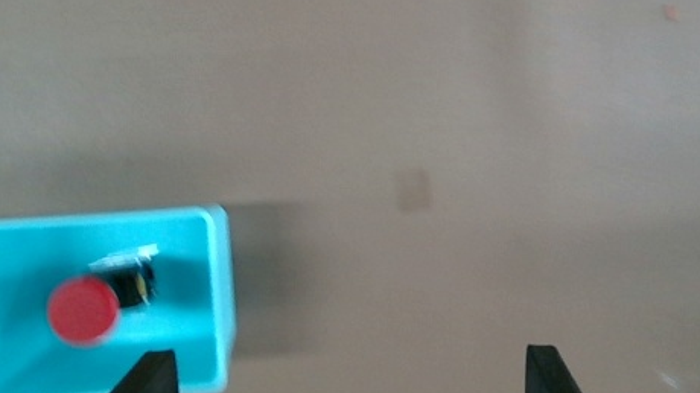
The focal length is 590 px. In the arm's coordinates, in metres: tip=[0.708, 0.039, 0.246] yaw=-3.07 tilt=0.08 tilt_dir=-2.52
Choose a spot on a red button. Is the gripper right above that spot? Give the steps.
Red button: pixel (84, 311)
Spot straight below the gripper: (354, 210)
Gap right in the picture ≈ -0.153 m
Gap up in the picture ≈ -0.041 m
Picture right, in the arm's axes = (cos(yaw), sin(yaw)) = (cos(-3.07), sin(-3.07)) = (-0.997, -0.072)
Picture up, in the arm's axes = (-sin(yaw), cos(yaw)) = (0.072, -0.997)
Move = gap right * picture right + gap up * picture up = -0.153 * (-0.997, -0.072) + (-0.041) * (0.072, -0.997) = (0.150, 0.052) m
Target = tip + move = (0.708, 0.039) + (0.150, 0.052) = (0.858, 0.091) m
Distance to move = sqrt(0.150^2 + 0.052^2) = 0.159 m
Lined up (within 0.02 m)? 0.159 >= 0.02, so no
